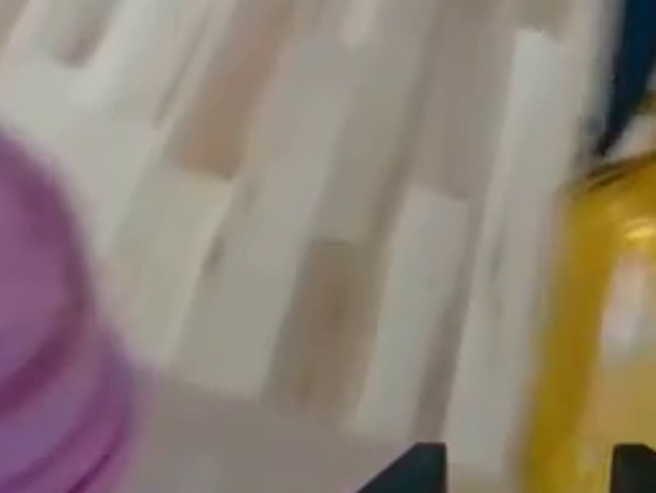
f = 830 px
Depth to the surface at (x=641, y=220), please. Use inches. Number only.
6.0
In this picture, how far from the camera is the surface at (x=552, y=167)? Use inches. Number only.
18.8
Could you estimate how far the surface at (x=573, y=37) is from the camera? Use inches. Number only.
21.0
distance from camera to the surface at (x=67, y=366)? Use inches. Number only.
6.5
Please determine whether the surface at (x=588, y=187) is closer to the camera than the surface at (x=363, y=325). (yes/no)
Yes
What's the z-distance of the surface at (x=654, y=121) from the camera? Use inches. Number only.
6.4
